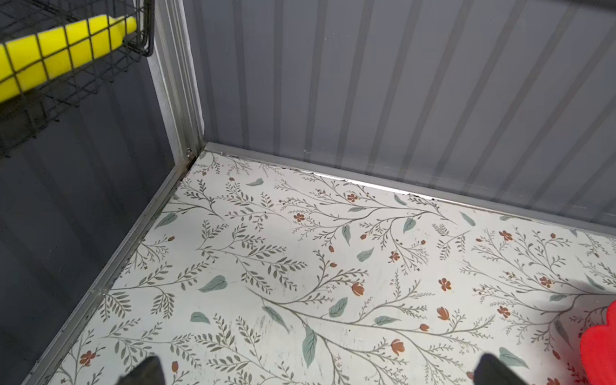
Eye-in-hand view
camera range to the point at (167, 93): 490 millimeters
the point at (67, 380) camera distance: 301 millimeters
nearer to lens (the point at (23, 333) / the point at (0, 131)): the point at (0, 131)
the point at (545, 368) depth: 340 millimeters
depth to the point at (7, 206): 291 millimeters
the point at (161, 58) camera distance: 455 millimeters
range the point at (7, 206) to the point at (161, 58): 258 millimeters
